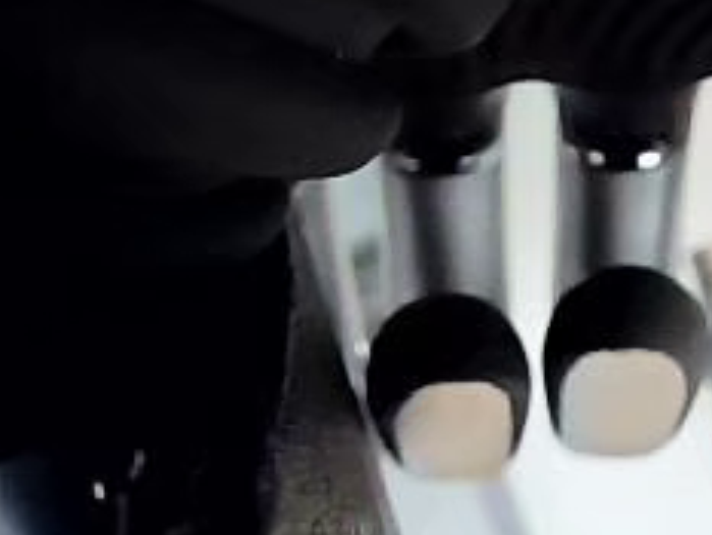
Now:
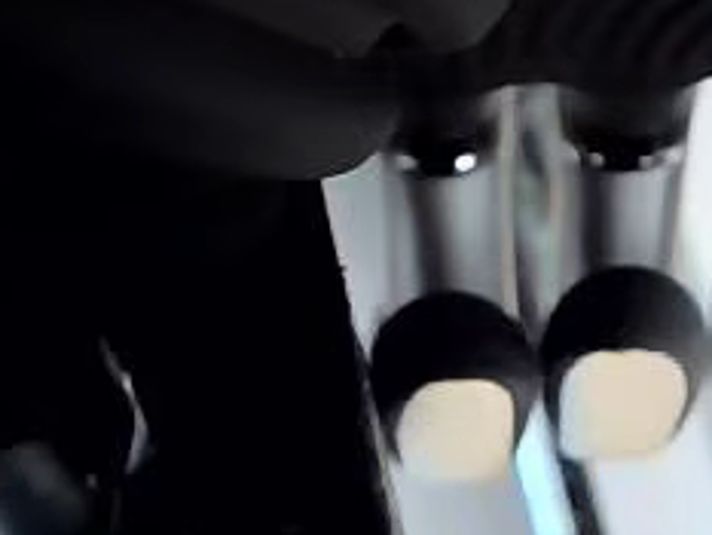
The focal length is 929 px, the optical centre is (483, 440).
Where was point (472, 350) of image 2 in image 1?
on the gripper
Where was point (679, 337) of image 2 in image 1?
on the gripper
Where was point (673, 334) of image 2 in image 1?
on the gripper
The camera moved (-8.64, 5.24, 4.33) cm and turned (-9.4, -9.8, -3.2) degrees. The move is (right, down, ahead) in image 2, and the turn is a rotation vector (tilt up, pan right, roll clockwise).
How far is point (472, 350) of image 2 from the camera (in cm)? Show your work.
In image 1: it moves with the camera, so can't triangulate
Depth: about 11.4 cm
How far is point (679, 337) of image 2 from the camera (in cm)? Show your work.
In image 1: it moves with the camera, so can't triangulate
Depth: about 12.0 cm
